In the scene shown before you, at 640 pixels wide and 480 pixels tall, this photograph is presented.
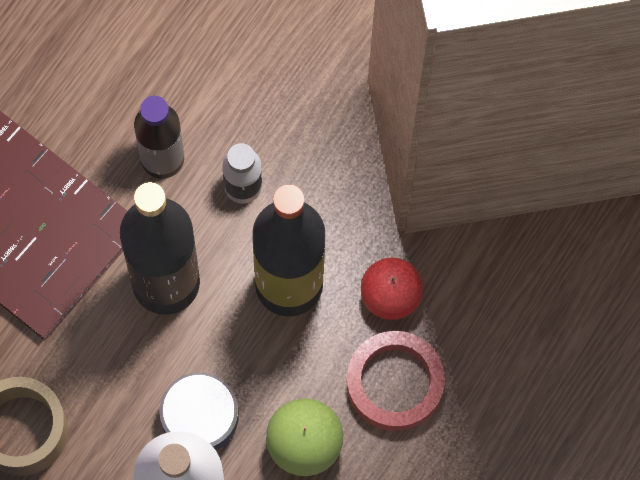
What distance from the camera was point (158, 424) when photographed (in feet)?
8.052

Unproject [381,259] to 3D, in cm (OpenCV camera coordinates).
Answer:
(6.8, 2.1, 246.7)

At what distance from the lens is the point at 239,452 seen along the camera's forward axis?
244.6 cm

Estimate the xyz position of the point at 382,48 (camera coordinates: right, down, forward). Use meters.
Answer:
(0.066, -0.201, 2.358)

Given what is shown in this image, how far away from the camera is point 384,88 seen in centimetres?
240.6

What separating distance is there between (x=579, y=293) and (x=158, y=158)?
0.492m

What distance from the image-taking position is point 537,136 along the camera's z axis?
2281mm

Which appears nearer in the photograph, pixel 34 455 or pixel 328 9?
pixel 34 455

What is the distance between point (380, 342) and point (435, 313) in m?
0.078

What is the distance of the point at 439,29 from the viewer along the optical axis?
196.0 centimetres

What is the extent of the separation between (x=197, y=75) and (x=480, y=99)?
1.721 ft

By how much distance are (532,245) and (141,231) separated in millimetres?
485

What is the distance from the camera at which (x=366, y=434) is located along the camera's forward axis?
2.454m

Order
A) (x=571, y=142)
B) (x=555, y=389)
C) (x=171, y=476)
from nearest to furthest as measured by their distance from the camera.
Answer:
1. (x=171, y=476)
2. (x=571, y=142)
3. (x=555, y=389)

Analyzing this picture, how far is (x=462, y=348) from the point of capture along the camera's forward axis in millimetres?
2484

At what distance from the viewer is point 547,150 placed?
233.0 centimetres

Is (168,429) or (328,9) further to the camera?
(328,9)
